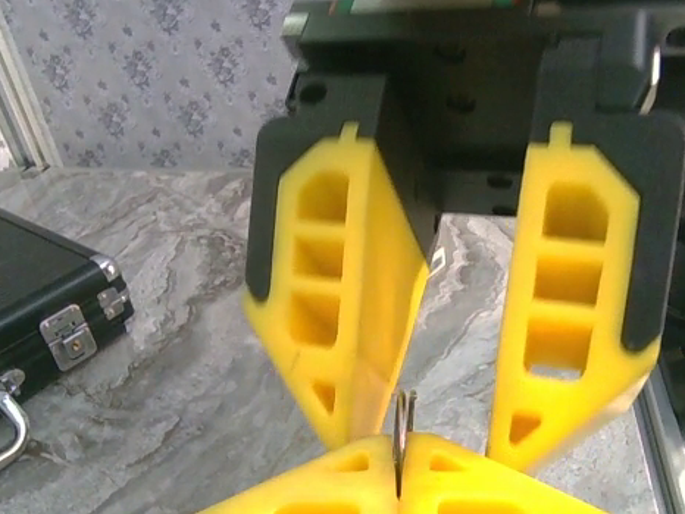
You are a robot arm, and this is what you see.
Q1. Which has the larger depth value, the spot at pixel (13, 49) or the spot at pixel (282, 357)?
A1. spot at pixel (13, 49)

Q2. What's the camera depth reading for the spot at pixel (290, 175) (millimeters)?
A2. 116

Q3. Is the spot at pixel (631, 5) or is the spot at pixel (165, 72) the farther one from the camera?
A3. spot at pixel (165, 72)

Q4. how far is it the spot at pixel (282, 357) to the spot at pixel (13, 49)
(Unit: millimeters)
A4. 822

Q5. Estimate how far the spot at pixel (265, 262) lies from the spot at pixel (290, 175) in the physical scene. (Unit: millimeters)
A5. 18

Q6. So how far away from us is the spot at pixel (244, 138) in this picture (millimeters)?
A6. 758

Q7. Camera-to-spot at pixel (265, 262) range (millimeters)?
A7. 116

